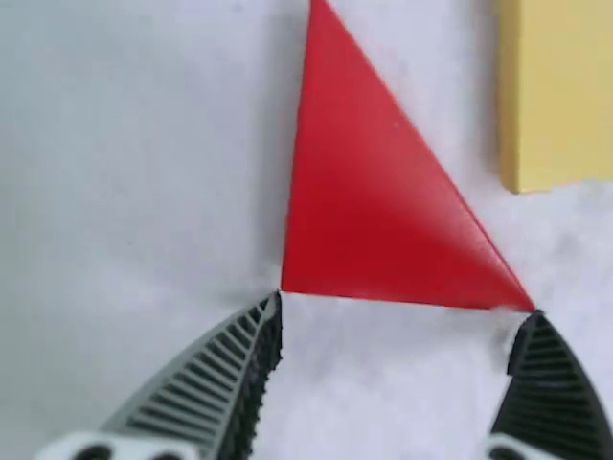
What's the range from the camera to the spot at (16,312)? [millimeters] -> 120
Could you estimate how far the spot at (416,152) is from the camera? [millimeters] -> 98
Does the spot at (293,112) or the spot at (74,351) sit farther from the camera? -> spot at (74,351)
